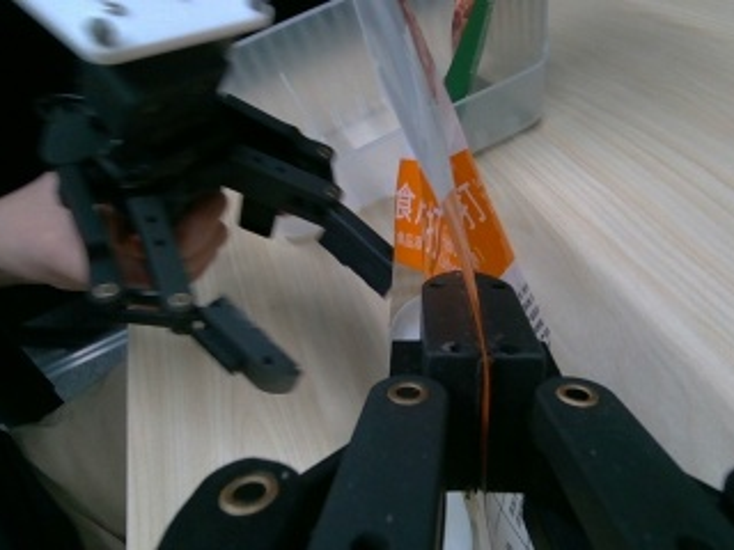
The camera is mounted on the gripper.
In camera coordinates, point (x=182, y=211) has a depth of 22 centimeters.
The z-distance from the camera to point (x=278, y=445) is 25 centimeters.
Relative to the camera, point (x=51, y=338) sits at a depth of 131 centimeters.
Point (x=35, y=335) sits 129 centimeters from the camera.
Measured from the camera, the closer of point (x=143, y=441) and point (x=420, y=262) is point (x=420, y=262).
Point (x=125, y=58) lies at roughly 16 centimeters from the camera.
